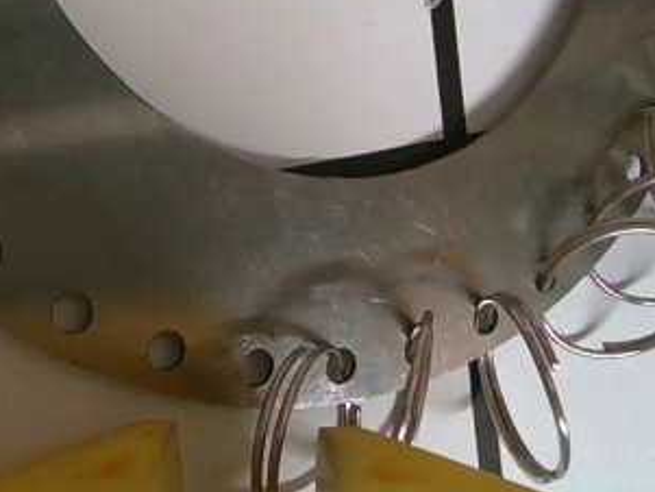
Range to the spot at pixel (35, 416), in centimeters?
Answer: 9
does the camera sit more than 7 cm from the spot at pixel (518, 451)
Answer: Yes
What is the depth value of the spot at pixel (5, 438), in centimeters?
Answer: 9
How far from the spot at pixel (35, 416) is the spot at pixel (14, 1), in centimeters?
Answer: 4
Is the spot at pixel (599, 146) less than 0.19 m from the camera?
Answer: Yes
